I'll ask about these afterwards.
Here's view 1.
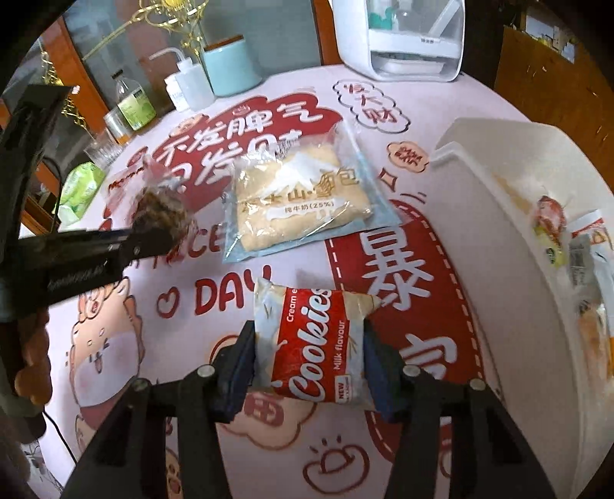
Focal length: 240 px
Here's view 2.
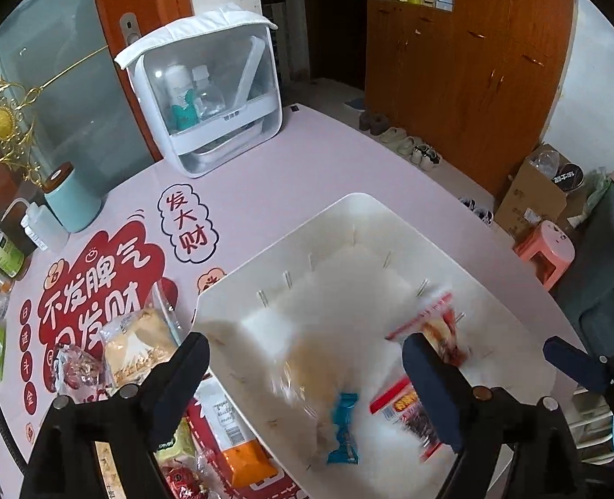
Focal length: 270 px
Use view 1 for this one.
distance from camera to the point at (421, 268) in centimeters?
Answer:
16.7 centimetres.
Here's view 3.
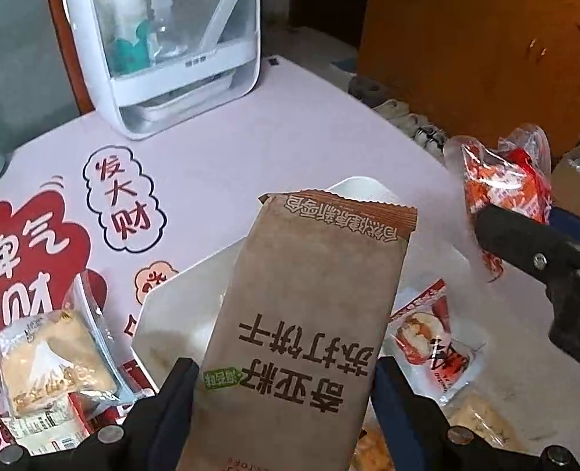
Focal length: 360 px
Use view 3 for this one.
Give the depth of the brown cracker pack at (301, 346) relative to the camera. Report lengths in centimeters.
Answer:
10.5 centimetres.
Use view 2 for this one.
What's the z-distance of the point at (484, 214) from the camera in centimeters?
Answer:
129.7 centimetres.
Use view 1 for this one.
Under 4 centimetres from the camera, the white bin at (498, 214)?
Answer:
Nope.
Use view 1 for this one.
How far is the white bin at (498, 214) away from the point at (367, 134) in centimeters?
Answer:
21.7 centimetres.
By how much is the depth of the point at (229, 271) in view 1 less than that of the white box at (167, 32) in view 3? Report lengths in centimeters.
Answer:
22.1 centimetres.
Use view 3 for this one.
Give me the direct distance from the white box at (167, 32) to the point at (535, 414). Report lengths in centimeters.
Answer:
61.7 centimetres.
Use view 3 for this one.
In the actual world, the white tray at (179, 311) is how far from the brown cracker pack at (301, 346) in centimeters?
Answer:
18.5 centimetres.
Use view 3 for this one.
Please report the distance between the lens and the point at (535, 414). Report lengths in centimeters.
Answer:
24.9 centimetres.
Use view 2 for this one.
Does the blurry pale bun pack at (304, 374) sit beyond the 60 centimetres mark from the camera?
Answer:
Nope.
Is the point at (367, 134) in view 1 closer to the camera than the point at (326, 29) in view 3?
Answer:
Yep.
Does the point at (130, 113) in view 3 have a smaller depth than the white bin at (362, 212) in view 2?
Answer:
Nope.
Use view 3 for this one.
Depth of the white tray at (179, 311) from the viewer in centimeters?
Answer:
26.5 centimetres.
